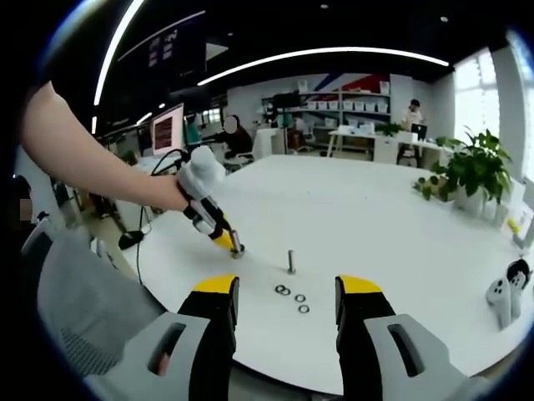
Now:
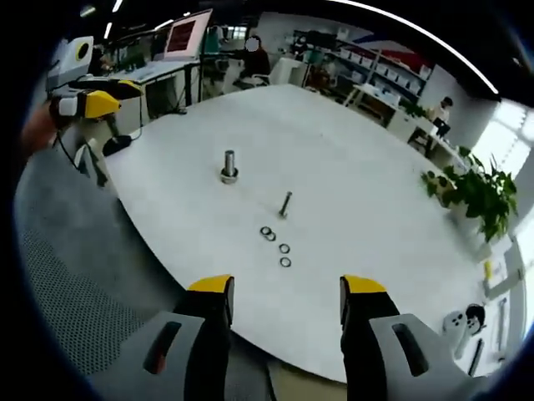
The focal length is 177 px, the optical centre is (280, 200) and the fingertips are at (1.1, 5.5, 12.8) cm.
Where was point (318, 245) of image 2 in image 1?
[330, 286]
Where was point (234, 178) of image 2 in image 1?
[241, 252]
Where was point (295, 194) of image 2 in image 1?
[299, 250]
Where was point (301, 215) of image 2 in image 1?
[309, 267]
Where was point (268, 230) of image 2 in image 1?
[282, 287]
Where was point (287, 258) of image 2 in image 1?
[305, 305]
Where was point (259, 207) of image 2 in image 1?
[269, 270]
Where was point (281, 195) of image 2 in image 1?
[286, 254]
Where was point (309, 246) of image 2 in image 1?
[322, 289]
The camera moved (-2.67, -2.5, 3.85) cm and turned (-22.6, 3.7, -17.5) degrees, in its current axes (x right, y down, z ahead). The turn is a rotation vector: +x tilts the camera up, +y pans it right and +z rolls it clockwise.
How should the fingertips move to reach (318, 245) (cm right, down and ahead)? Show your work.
In image 1: (330, 286)
Lens distortion: too large to triangulate
Depth by eye ≈ 29.9 cm
Right of the camera ≈ 6.7 cm
Down from the camera ≈ 7.9 cm
Offset = (right, down, depth) - fingertips = (6.7, 7.9, 29.9) - (1.1, 5.5, 12.8) = (5.6, 2.4, 17.1) cm
Would closing now pinch that exact spot? no
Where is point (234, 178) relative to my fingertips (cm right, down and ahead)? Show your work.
In image 1: (241, 252)
Lens distortion: too large to triangulate
Depth by eye ≈ 34.2 cm
Right of the camera ≈ -9.2 cm
Down from the camera ≈ -4.3 cm
Offset = (right, down, depth) - fingertips = (-9.2, -4.3, 34.2) - (1.1, 5.5, 12.8) = (-10.3, -9.8, 21.4) cm
Would closing now pinch that exact spot? no
